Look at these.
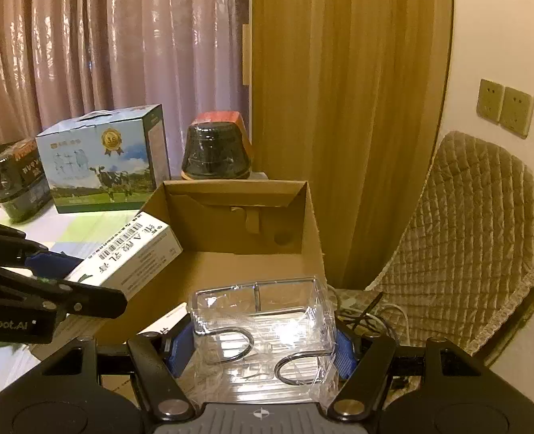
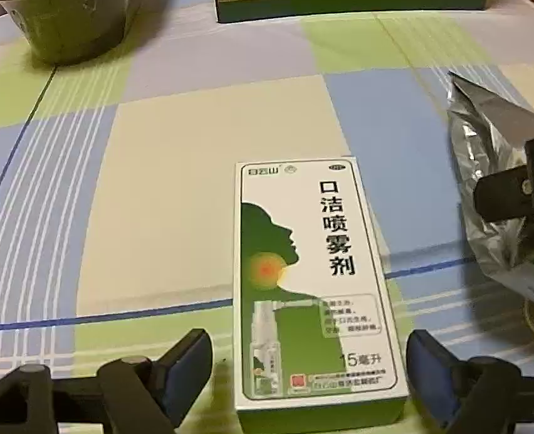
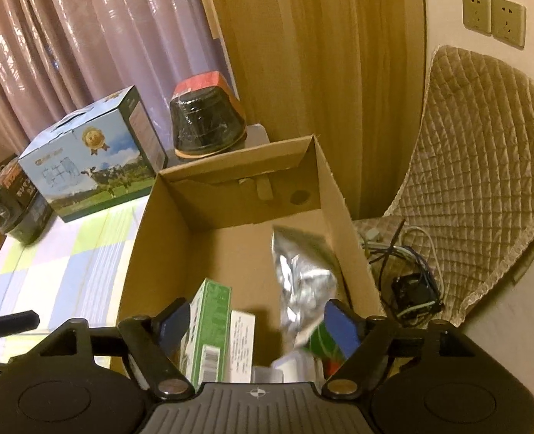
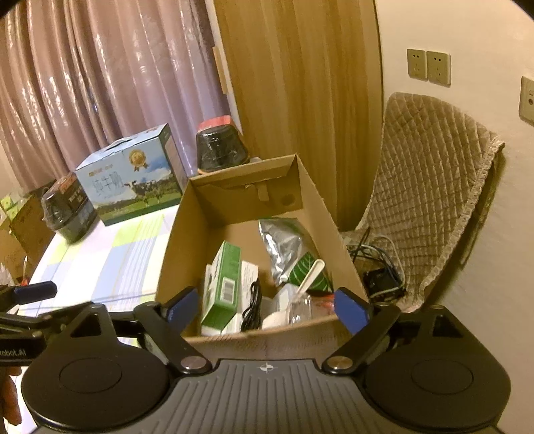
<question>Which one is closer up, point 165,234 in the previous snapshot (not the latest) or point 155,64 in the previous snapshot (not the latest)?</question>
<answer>point 165,234 in the previous snapshot (not the latest)</answer>
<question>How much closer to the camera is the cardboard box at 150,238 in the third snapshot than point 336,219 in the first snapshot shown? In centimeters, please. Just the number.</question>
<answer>50.4</answer>
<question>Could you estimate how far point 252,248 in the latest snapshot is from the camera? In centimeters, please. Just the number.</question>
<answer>45.2</answer>
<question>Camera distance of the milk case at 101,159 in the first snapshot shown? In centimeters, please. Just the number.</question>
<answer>51.3</answer>
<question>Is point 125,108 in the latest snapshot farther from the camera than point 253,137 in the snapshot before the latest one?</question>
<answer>yep</answer>
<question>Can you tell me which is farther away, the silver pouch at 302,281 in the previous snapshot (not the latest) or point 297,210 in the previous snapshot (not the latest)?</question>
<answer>point 297,210 in the previous snapshot (not the latest)</answer>
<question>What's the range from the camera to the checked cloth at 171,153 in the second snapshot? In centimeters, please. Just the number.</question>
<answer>26.0</answer>
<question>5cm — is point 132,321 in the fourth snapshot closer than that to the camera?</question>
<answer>nope</answer>
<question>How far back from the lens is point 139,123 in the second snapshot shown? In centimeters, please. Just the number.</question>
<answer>28.1</answer>
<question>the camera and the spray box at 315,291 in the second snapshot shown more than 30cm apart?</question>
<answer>nope</answer>
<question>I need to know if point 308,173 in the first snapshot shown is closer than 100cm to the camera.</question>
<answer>yep</answer>
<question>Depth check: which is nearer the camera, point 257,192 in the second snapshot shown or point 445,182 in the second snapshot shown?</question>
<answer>point 257,192 in the second snapshot shown</answer>
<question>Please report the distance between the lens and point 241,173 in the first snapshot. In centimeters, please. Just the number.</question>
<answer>50.6</answer>
